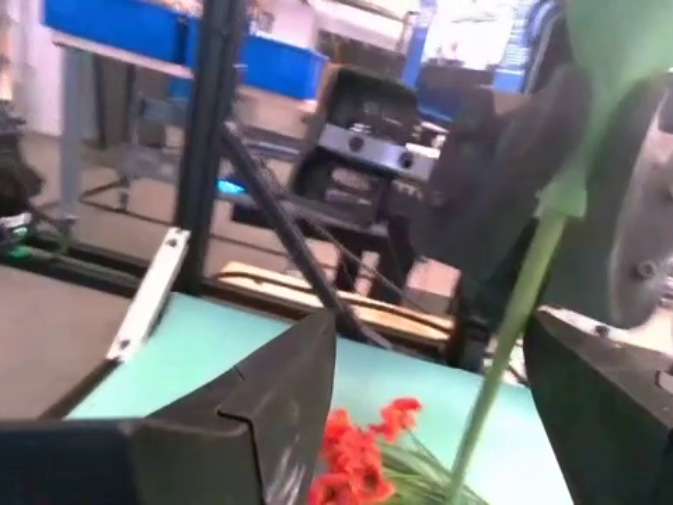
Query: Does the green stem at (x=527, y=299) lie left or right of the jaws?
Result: Right.
